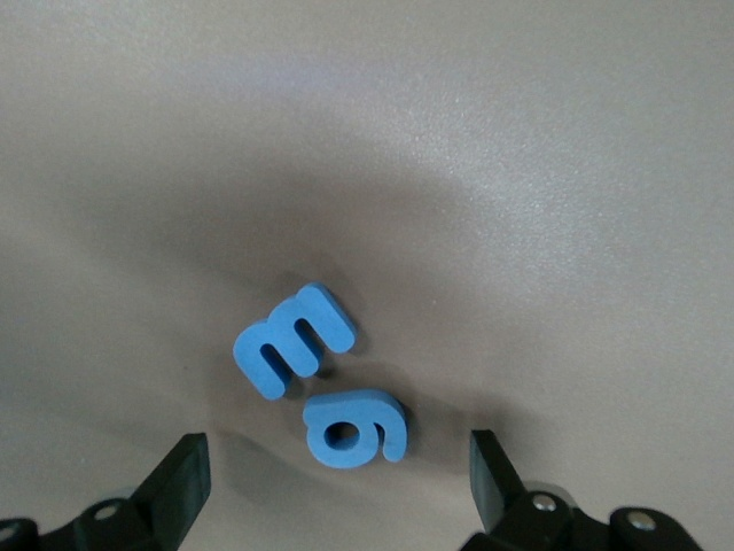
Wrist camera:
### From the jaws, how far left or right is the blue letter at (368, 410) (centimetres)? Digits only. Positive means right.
+1.0

